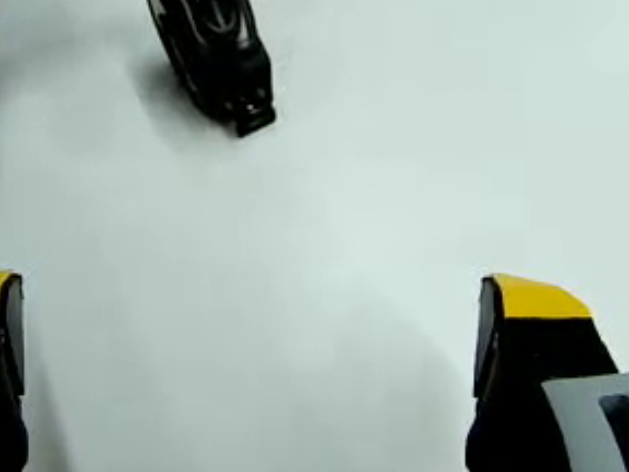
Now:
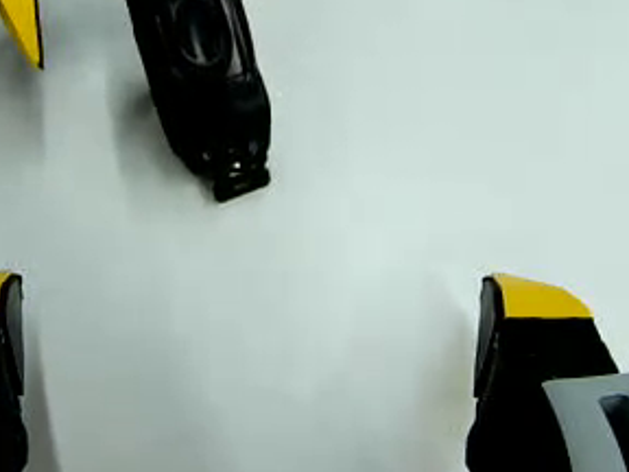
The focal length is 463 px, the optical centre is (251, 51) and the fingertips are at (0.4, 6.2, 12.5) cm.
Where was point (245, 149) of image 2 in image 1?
[254, 95]
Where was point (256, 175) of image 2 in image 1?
[266, 114]
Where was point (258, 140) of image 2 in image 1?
[264, 88]
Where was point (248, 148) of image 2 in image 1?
[256, 94]
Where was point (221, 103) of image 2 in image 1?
[232, 63]
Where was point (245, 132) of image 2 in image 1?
[252, 83]
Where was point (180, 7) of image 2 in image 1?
out of view
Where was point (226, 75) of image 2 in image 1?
[236, 39]
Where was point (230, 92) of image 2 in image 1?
[238, 54]
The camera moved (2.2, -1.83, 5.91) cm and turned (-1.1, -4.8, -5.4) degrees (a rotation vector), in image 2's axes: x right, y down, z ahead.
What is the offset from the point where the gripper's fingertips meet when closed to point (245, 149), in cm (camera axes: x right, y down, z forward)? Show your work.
In image 1: (254, 95)
Lens distortion: small
Without the rotation = (254, 95) rotated by (1.1, 4.8, 5.4) degrees = (289, 88)
Parallax in y = 88 − 149 = -61 px
Pixels from centre = 88 − 51 = 37 px
Depth = (focal length × move down − pixels from centre × move ahead) ÷ parallax = (463 × (-1.83) − 37 × 5.91) ÷ (-61) = (-847.29 − 218.67) ÷ (-61) = -1065.96 ÷ (-61) = 17.5 cm
Right of the camera = (x − centre x) × depth ÷ focal length = (245 − 251) × 17.5 ÷ 463 = -0.2 cm
Down from the camera = (y − centre y) × depth ÷ focal length = (149 − 51) × 17.5 ÷ 463 = 3.7 cm
From the fingertips = (right, down, depth) − fingertips = (-0.2, 3.7, 17.5) − (0.4, 6.2, 12.5) = (-0.6, -2.5, 5.0) cm
Between the fingers? no
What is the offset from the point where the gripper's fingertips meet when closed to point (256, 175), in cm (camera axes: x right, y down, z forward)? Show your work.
In image 1: (266, 114)
Lens distortion: small
Without the rotation = (266, 114) rotated by (1.1, 4.8, 5.4) degrees = (299, 108)
Parallax in y = 108 − 175 = -67 px
Pixels from centre = 108 − 51 = 57 px
Depth = (focal length × move down − pixels from centre × move ahead) ÷ parallax = (463 × (-1.83) − 57 × 5.91) ÷ (-67) = (-847.29 − 336.87) ÷ (-67) = -1184.16 ÷ (-67) = 17.7 cm
Right of the camera ≈ 0.2 cm
Down from the camera ≈ 4.9 cm
From the fingertips = (right, down, depth) − fingertips = (0.2, 4.9, 17.7) − (0.4, 6.2, 12.5) = (-0.2, -1.3, 5.2) cm
Between the fingers? no
